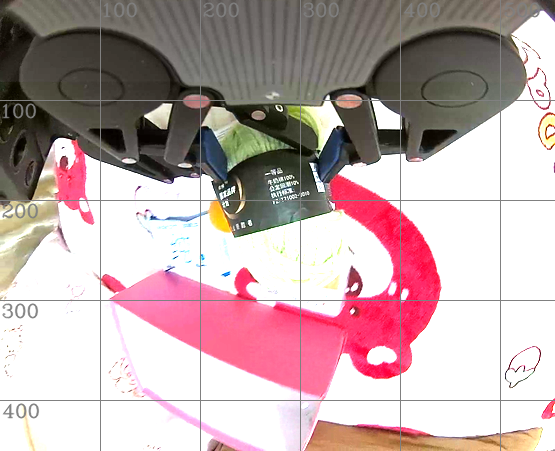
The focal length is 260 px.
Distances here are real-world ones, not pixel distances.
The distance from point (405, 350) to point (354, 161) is 254 millimetres.
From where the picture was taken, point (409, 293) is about 229 millimetres away.
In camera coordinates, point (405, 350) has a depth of 255 millimetres.
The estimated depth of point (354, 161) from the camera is 101 millimetres.
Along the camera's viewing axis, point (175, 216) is 326 millimetres out.
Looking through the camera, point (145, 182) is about 287 millimetres away.
